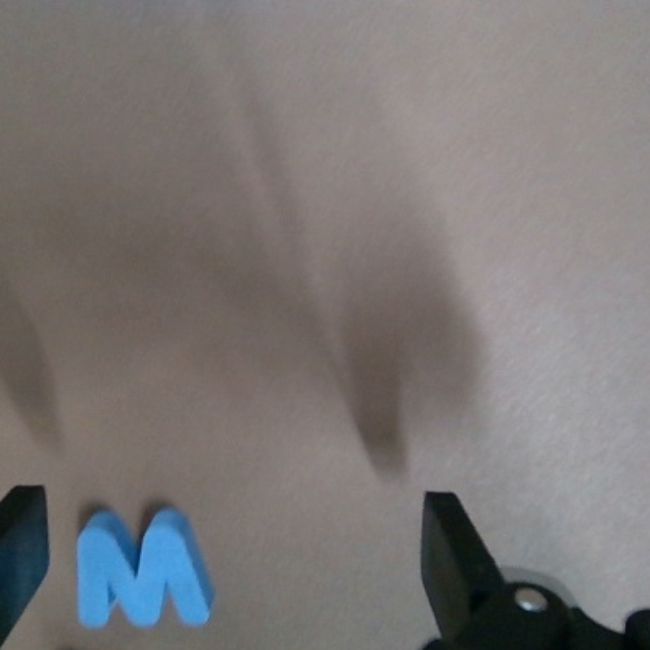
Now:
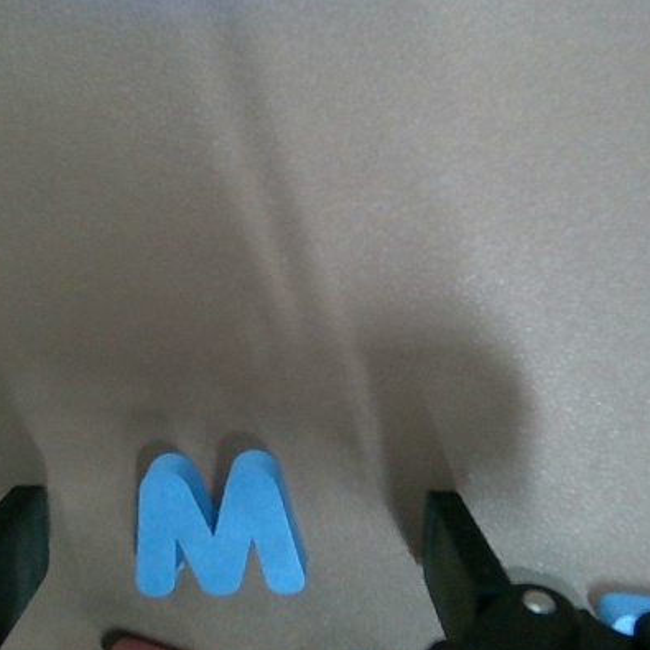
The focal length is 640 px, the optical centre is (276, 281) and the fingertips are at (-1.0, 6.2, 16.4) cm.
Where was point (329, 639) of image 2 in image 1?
out of view
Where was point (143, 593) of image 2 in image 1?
[84, 625]
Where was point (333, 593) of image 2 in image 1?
[236, 621]
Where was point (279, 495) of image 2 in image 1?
[185, 546]
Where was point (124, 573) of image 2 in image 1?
[70, 606]
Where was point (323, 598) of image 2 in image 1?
[227, 626]
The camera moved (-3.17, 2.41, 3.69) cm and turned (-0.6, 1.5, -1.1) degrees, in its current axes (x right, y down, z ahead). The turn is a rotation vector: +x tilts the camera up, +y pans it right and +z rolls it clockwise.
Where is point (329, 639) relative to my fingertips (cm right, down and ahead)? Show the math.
Same point in image 1: out of view, so can't triangulate
Estimated depth: about 15.1 cm
Right of the camera = (x - centre x) * depth / focal length = (329 - 276) * 15.1 / 640 = 1.3 cm
Down from the camera = (y - centre y) * depth / focal length = (639 - 281) * 15.1 / 640 = 8.4 cm
Offset = (right, down, depth) - fingertips = (1.3, 8.4, 15.1) - (-1.0, 6.2, 16.4) = (2.3, 2.2, -1.3) cm
Would closing now pinch that exact spot? no
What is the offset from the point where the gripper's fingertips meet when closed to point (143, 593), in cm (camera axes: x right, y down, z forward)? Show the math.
Same point in image 1: (84, 625)
Lens distortion: small
With the camera's turn undone = (84, 625) rotated by (0.6, -1.5, 1.1) degrees = (60, 615)
Shift in x = 60 - 143 = -83 px
Pixels from centre = 60 - 276 = -216 px
Depth = (focal length * move right - pixels from centre * move ahead) / shift = (640 * (-3.17) - (-216) * 3.69) / (-83) = (-2028.8 - (-797.04)) / (-83) = -1231.76 / (-83) = 14.8 cm
Right of the camera = (x - centre x) * depth / focal length = (143 - 276) * 14.8 / 640 = -3.1 cm
Down from the camera = (y - centre y) * depth / focal length = (593 - 281) * 14.8 / 640 = 7.2 cm
Offset = (right, down, depth) - fingertips = (-3.1, 7.2, 14.8) - (-1.0, 6.2, 16.4) = (-2.1, 1.0, -1.6) cm
Would closing now pinch that exact spot? maybe
